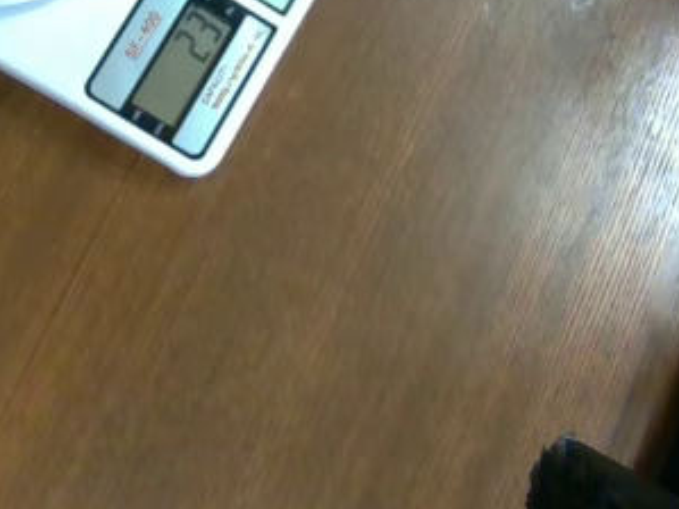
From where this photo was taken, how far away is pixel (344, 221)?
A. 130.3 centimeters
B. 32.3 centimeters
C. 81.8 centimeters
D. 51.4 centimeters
B
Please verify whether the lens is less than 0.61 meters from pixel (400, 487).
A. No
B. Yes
B
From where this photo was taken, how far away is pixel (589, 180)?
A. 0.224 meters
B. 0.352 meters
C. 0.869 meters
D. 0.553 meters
B
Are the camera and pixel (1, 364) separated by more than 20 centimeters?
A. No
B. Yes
B
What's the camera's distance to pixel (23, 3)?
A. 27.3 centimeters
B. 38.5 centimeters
A
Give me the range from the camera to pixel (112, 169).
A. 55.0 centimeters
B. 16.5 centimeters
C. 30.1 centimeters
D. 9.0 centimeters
C
